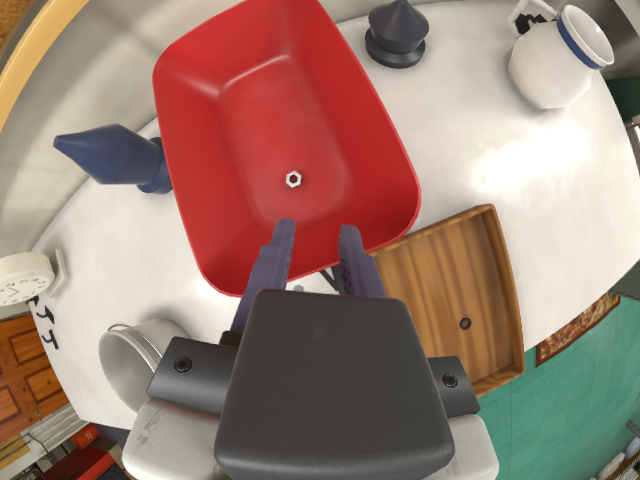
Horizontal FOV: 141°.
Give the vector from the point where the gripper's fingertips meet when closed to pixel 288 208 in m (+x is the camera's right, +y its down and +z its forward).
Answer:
(-0.033, -0.030, 0.115)

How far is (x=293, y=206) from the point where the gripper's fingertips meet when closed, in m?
0.122

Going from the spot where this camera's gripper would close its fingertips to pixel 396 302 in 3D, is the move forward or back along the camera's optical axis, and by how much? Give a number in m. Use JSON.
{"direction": "back", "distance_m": 0.119}

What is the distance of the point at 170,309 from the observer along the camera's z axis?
460 mm

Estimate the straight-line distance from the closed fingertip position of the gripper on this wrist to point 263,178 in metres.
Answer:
0.148

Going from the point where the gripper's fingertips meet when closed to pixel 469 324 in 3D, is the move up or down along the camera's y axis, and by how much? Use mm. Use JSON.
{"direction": "down", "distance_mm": 146}

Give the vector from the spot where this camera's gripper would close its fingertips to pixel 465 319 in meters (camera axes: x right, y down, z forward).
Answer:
(0.244, 0.136, 0.205)

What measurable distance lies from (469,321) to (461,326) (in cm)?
1.6

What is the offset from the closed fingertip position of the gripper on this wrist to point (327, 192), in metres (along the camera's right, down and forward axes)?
(0.010, -0.047, 0.108)

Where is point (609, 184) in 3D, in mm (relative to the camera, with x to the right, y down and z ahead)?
(655, -126, 315)

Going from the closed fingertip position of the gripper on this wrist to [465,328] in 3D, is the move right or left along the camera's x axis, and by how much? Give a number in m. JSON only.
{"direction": "right", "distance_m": 0.247}

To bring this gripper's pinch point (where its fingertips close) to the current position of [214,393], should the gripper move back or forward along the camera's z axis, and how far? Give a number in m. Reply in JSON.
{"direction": "back", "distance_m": 0.121}

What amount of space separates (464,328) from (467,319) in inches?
0.65

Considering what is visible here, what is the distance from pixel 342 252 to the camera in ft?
0.479

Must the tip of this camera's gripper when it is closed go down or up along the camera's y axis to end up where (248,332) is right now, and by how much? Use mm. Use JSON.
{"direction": "down", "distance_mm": 19}

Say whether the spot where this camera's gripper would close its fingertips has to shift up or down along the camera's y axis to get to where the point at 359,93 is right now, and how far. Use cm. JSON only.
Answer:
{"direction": "up", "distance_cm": 12.4}

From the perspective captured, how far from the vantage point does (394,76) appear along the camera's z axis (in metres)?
0.376

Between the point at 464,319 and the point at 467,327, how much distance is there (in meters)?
0.017

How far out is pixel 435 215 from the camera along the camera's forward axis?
0.384 metres
